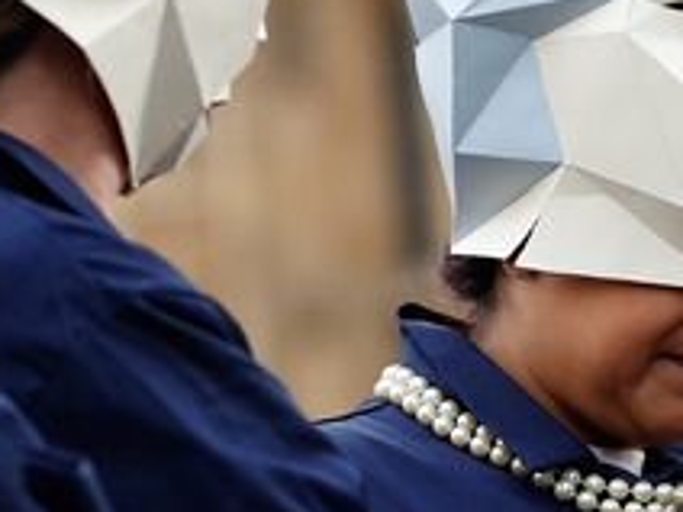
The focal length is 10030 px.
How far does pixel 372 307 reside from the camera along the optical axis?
133 ft

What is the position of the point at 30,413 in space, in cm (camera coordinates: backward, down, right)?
(-752, 12, -23)

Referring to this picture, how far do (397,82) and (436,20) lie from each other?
31871mm

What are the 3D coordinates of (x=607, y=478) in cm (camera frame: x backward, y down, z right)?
(-944, 21, 25)

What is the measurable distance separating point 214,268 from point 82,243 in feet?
107

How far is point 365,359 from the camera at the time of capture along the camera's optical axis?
40.5m

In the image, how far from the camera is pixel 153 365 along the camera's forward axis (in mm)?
7570

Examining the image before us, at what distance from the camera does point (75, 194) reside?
7.78 m

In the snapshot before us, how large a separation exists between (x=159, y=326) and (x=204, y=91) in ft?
1.48

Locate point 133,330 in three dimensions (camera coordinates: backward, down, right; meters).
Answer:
(-7.58, 0.06, -0.16)

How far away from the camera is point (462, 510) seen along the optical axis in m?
9.27

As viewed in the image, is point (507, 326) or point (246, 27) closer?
point (246, 27)

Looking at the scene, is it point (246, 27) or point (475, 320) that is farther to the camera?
point (475, 320)

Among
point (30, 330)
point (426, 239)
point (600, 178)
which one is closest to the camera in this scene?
point (30, 330)

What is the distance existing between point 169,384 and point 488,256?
6.58 ft

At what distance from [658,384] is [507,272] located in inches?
11.2

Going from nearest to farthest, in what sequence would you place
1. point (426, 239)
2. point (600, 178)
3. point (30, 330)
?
point (30, 330) < point (600, 178) < point (426, 239)

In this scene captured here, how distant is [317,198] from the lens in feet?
135

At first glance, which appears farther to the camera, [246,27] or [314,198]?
[314,198]

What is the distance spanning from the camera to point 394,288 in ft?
133

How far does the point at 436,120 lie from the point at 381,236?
31.3 metres

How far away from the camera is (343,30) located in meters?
41.6

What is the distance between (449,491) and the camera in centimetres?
930
